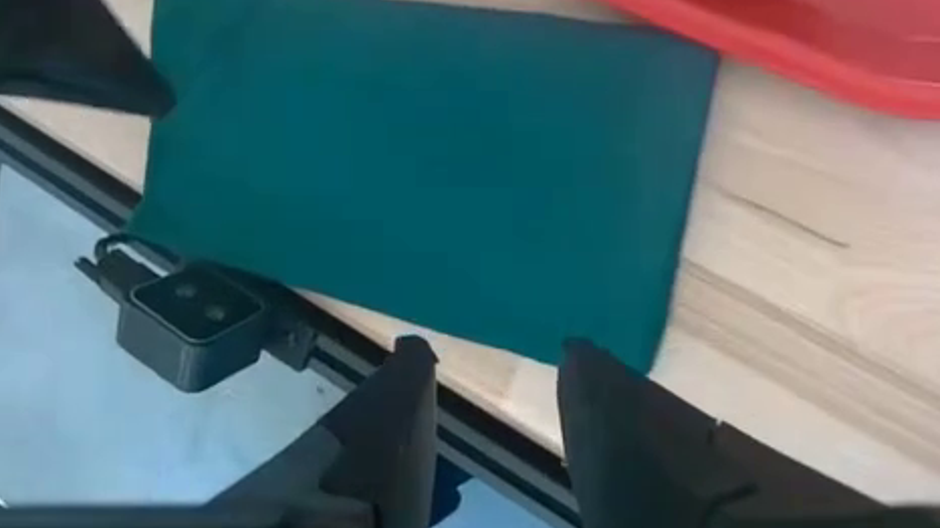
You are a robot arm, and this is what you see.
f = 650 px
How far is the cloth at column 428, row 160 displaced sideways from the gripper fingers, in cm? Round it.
Left 2 centimetres.
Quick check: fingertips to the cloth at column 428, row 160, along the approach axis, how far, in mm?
152 millimetres.
